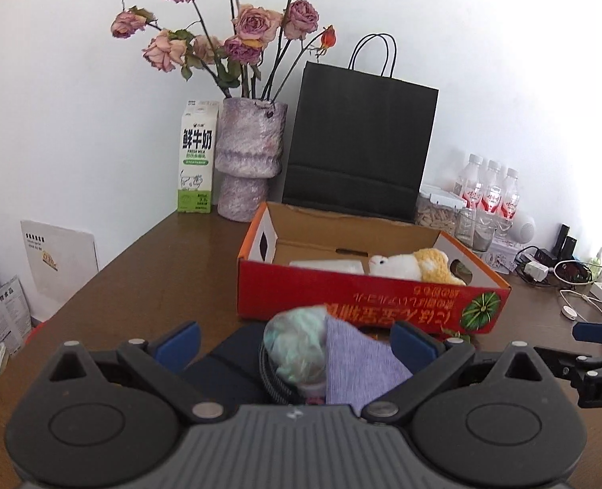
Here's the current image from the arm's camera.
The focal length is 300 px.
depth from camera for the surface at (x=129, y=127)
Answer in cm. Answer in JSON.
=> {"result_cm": 61.9}
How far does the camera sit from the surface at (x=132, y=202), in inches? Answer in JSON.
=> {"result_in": 27.4}
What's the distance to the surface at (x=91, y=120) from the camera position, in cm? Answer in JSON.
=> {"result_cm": 60.8}
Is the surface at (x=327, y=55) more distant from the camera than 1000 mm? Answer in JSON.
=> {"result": false}
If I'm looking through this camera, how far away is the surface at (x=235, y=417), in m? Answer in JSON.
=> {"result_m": 0.055}
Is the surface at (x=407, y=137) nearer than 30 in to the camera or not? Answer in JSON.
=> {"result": true}
